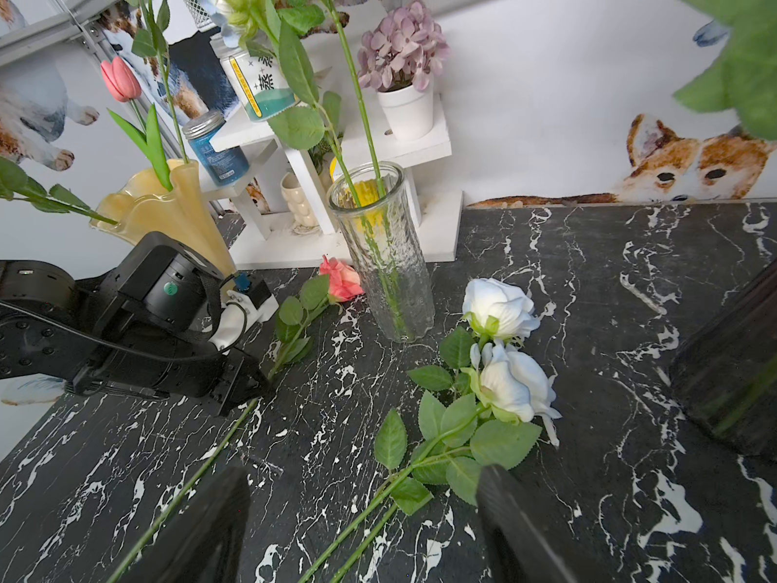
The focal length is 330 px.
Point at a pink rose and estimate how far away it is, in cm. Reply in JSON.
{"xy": [344, 277], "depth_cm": 49.9}
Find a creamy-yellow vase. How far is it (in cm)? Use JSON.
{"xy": [146, 209], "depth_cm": 39.5}
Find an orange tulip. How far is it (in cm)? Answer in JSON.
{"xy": [123, 85], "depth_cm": 42.4}
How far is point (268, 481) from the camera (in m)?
0.364
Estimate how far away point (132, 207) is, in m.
0.391
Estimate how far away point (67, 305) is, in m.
0.257
